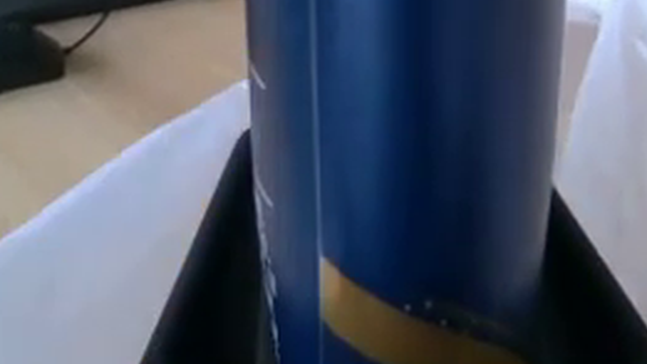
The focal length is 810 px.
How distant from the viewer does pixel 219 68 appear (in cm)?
43.7

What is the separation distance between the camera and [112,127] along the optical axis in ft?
1.203

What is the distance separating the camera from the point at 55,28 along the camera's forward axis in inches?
18.61

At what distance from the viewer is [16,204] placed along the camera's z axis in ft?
1.000

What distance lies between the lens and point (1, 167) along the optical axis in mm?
328

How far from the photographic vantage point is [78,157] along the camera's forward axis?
33.9 cm
